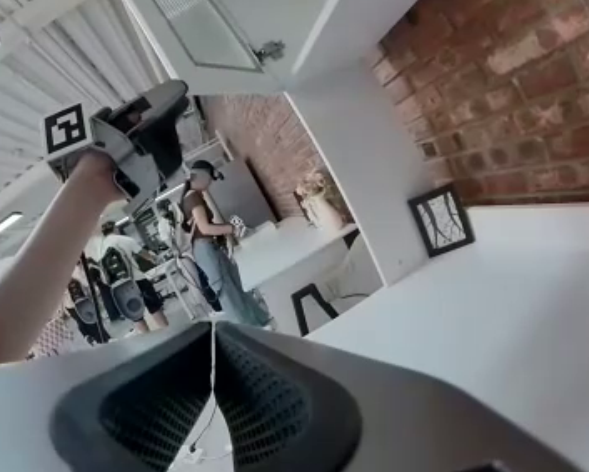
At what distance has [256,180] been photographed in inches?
104.86

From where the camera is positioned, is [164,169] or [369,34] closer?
[164,169]

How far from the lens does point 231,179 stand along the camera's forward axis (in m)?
2.540

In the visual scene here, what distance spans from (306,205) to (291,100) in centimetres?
93.2

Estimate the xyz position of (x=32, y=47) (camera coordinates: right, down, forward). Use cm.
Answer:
(-182.6, -138.9, 87.9)

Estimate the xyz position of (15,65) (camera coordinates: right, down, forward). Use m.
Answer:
(-2.036, -1.295, 0.886)

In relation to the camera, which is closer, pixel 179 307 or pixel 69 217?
pixel 69 217

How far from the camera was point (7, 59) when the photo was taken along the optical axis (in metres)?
0.778

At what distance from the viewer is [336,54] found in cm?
44.1

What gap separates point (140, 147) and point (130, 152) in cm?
3.0

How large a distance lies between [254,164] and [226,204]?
1.679 ft

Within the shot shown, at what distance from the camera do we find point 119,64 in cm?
174.7

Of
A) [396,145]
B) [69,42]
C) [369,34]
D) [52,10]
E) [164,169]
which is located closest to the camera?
[164,169]

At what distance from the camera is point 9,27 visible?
1.760ft

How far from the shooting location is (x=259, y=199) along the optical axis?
2.637 m

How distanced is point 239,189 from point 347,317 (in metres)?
2.195

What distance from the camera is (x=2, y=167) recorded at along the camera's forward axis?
1.687 metres

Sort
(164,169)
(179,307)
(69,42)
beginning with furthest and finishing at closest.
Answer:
(179,307), (69,42), (164,169)

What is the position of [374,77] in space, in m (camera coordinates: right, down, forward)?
(0.215, -0.374, 0.564)

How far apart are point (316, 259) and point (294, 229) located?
0.582m

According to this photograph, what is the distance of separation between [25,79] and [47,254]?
242.9 cm

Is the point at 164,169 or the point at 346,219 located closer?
the point at 164,169

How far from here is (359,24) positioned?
13.92 inches
